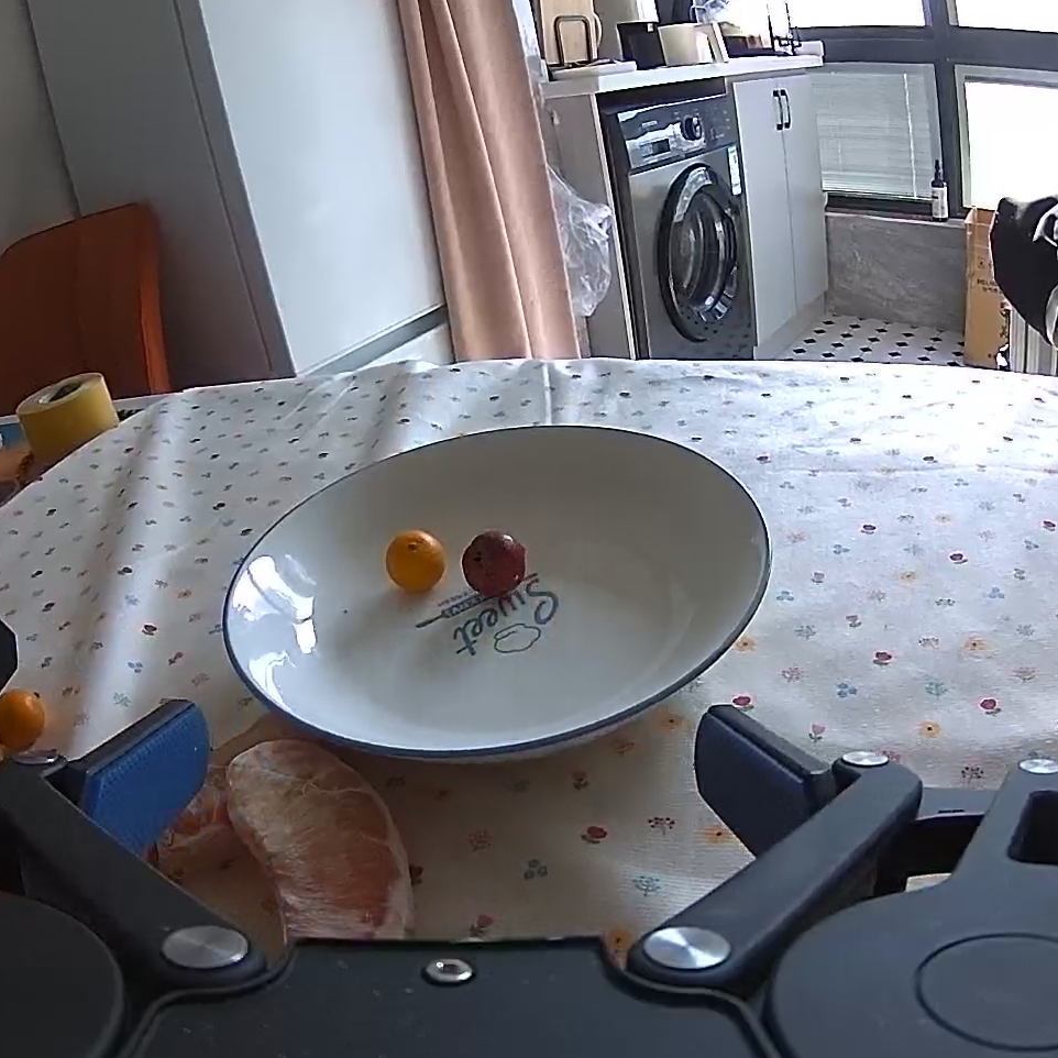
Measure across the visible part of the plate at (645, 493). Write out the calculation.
Real span ≈ 19.8 cm
Edge pixels: (223, 638), (769, 549)
Span in the image = √((769 - 223)² + (638 - 549)²) = 553 px
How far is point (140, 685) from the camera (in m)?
0.336
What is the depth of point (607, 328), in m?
1.659
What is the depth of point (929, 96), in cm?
208.4
